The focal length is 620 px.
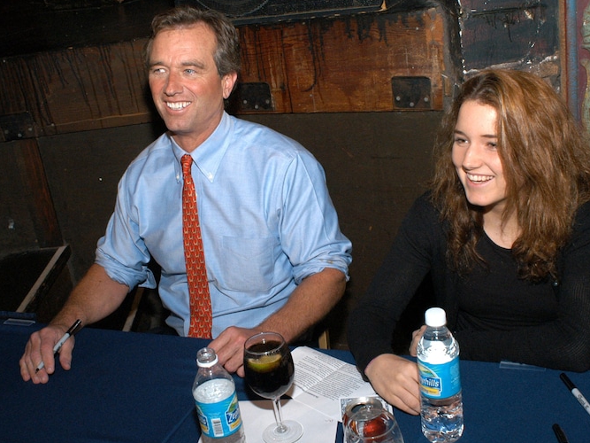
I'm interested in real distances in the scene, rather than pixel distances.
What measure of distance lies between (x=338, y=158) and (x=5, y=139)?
1672 millimetres

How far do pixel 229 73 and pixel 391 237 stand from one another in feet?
3.72

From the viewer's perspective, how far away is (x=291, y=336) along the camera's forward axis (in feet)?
5.97

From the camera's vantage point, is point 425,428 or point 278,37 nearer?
point 425,428

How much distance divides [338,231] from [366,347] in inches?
25.6

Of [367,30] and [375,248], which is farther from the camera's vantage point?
[375,248]

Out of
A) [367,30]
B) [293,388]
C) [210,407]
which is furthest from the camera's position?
[367,30]

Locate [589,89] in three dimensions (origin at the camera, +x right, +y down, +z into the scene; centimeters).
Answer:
(111, -50, 230)

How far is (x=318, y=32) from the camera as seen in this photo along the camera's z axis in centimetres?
258

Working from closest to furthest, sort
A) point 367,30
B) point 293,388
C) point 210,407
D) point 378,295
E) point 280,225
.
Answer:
point 210,407 < point 293,388 < point 378,295 < point 280,225 < point 367,30

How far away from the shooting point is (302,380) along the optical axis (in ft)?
4.74

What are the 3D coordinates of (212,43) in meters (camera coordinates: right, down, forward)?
(-0.27, -0.59, 2.08)

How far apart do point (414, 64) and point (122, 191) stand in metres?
1.22

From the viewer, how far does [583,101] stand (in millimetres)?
2330

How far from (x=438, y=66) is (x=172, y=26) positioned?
102 cm

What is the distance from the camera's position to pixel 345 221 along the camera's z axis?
2948mm

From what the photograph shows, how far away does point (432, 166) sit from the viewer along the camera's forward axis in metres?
2.57

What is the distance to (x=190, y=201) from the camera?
81.1 inches

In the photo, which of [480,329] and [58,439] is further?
[480,329]

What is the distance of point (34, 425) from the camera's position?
1453 mm

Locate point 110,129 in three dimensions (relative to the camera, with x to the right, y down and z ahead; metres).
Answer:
(-0.93, -0.46, 3.15)

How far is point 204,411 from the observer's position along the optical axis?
3.92ft

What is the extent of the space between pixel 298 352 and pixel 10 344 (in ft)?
2.86
